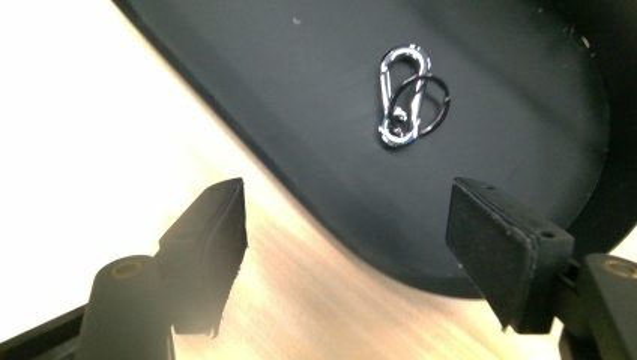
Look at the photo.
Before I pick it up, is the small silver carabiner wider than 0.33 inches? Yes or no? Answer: yes
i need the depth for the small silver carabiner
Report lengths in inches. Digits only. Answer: 6.1
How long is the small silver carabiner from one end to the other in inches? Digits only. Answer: 1.9
